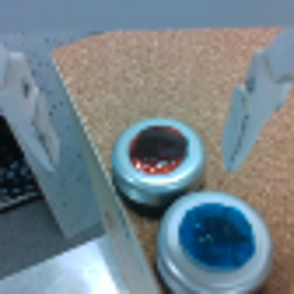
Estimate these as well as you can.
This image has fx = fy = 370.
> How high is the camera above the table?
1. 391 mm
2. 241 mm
2.
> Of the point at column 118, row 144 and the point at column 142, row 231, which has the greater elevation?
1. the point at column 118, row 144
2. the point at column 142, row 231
1.
